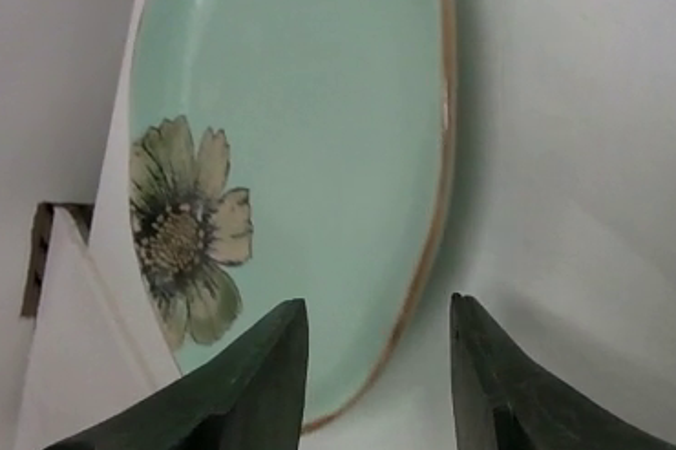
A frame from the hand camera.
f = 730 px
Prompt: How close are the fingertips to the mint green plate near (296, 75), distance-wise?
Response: 11.8 centimetres.

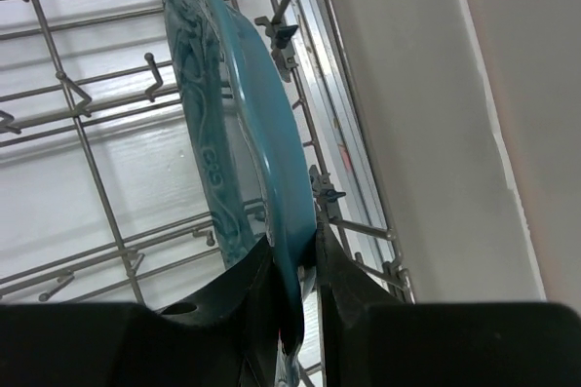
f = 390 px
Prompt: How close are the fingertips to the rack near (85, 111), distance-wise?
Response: 23.0 centimetres.

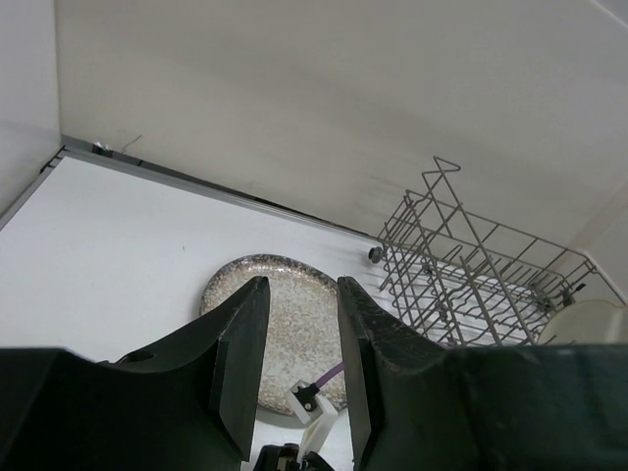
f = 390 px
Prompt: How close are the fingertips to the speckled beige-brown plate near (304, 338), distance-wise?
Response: 44.1 centimetres.

